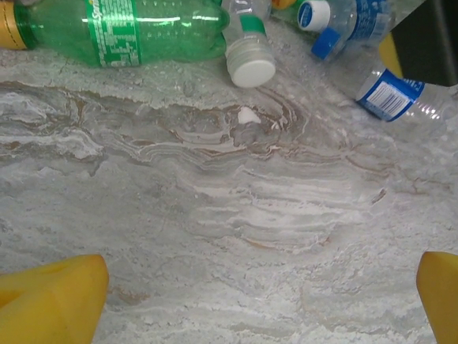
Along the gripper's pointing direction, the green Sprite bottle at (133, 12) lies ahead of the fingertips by 16 centimetres.
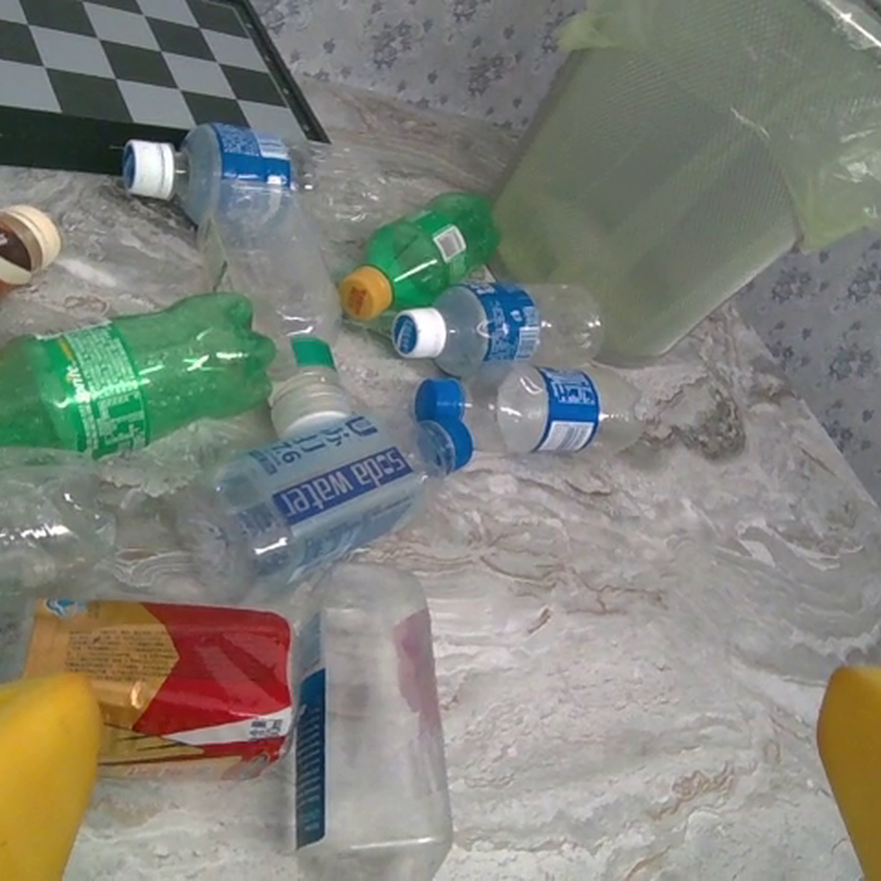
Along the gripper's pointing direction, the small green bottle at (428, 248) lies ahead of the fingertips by 41 centimetres.
